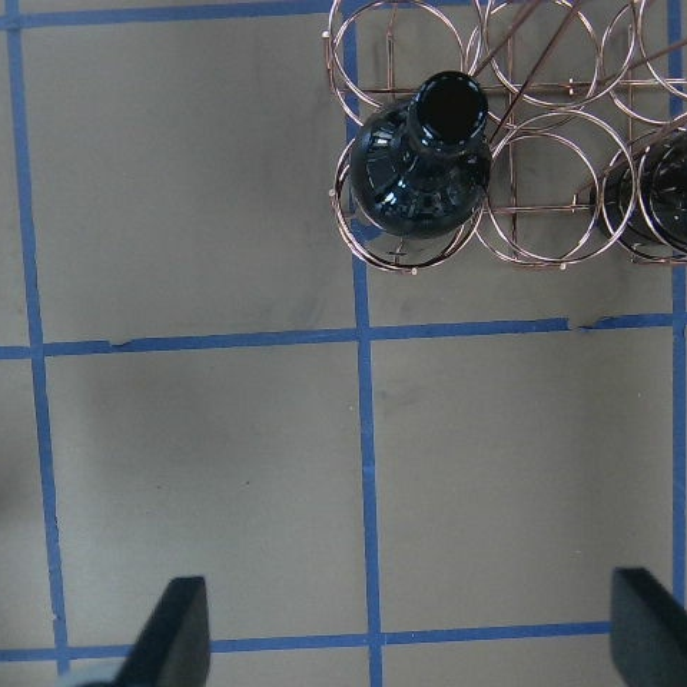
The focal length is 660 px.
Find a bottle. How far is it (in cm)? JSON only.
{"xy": [401, 193], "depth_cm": 31.6}
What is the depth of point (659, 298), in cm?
49.6
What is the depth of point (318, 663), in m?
0.519
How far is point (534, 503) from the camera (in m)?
0.509
